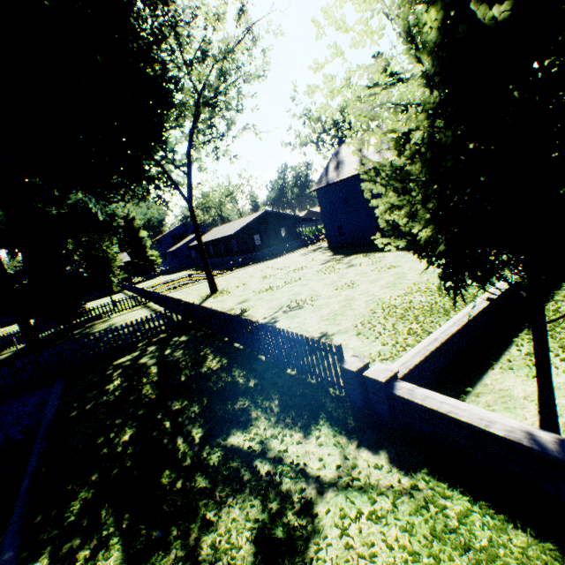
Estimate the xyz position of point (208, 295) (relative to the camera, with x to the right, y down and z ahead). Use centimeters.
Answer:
(-585, 102, 2242)

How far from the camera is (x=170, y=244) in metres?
67.0

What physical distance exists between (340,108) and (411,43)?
40.3 m

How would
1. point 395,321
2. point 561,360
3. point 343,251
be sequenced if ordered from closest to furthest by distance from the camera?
point 561,360 < point 395,321 < point 343,251

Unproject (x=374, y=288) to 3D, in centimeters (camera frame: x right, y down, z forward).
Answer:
(440, 27, 1346)

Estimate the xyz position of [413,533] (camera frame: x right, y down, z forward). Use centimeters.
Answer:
(157, 301, 338)

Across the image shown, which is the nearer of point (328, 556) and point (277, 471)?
point (328, 556)

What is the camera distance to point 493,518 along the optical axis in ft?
10.8

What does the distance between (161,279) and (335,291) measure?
4183 cm

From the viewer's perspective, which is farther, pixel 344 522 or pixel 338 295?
pixel 338 295

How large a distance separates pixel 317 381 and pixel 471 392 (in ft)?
10.3

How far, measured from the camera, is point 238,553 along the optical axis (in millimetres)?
3637

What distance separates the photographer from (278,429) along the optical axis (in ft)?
18.5

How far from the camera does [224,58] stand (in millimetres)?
17297

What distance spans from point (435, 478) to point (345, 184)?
93.5 ft

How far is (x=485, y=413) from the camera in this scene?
12.4ft

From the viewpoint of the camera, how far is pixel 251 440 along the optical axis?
217 inches

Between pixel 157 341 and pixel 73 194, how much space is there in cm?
5498

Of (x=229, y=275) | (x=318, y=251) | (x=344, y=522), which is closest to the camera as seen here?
(x=344, y=522)

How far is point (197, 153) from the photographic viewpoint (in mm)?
23875

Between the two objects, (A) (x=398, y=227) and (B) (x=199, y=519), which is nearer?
(A) (x=398, y=227)

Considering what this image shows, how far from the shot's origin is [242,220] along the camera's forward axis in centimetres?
4641

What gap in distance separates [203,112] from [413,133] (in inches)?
770
